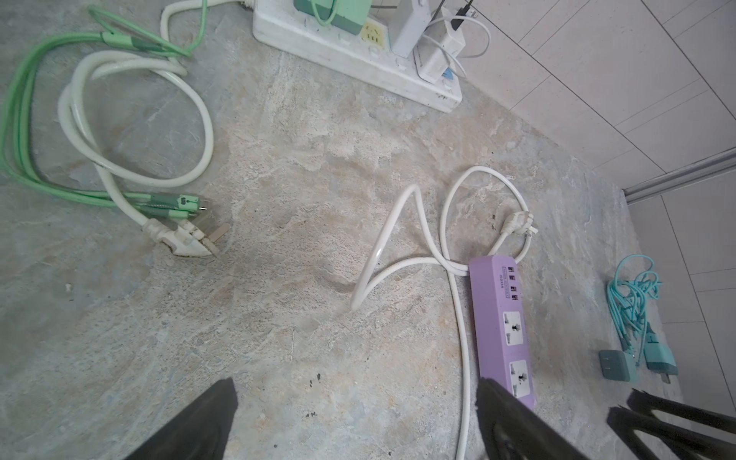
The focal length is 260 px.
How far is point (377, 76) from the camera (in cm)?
34.5
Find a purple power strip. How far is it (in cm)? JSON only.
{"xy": [504, 361], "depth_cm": 27.6}
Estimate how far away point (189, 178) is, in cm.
21.7
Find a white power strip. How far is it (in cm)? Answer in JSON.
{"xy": [287, 29], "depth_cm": 28.4}
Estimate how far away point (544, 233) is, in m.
0.450
